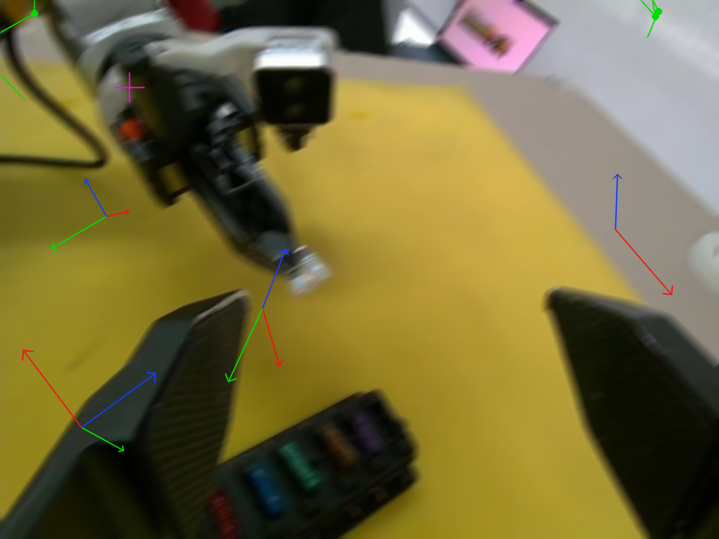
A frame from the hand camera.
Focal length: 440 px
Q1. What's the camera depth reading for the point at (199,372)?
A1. 7.4 cm.

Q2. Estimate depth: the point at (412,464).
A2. 22.0 cm.

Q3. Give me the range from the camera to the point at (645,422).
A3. 7.0 cm.

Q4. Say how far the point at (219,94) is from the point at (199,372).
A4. 15.8 cm.

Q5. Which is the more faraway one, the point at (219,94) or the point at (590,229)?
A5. The point at (590,229).

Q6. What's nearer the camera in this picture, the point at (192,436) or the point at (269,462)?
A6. The point at (192,436).

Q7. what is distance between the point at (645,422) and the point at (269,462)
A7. 15.0 cm.

